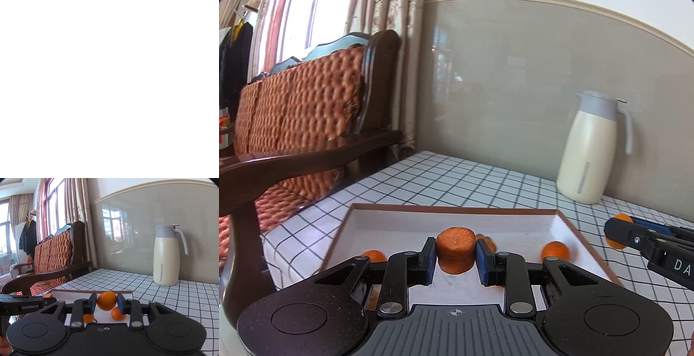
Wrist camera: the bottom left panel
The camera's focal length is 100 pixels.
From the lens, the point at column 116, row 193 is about 22 in away.
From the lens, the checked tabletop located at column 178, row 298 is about 12 in away.
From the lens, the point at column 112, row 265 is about 31 in away.
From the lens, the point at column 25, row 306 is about 4 in away.
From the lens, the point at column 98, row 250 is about 33 in away.
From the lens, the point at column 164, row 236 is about 14 in away.
